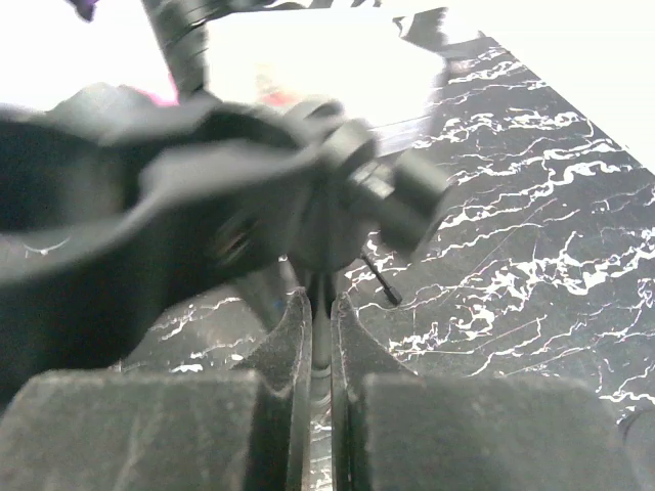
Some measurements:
how far is it the point at (460, 329) to the point at (569, 205)
In centimeters, please.
As the crow flies, the point at (460, 329) to the point at (569, 205) is 24.0 cm.
From this vantage point, how far off is the point at (460, 329), in centimeters?
Seen from the camera, the point at (460, 329) lies at a depth of 42.1 cm.
Tell me how far into the scene the point at (148, 416) sits, measured from the camera. In centimeters, please.
The point at (148, 416) appears at a camera distance of 3.2 cm.
does the point at (549, 188) exceed 80 cm in distance from the camera
(yes/no)
no
From the camera's point of view, which is nearer: the point at (512, 97) or the point at (579, 303)?
Depth-wise, of the point at (512, 97) and the point at (579, 303), the nearer is the point at (579, 303).
In this image, is the point at (569, 205) over 30 cm away from the camera? (yes/no)
yes
How far from the camera would you say the point at (496, 213) is, in centimeters?
From the viewpoint of this photo, the point at (496, 213) is 51.0 cm away.
How far are the point at (549, 188) and the point at (512, 97) from each other, in centimeters?
The direct distance between the point at (549, 188) and the point at (512, 97) works out to 20.9 cm.
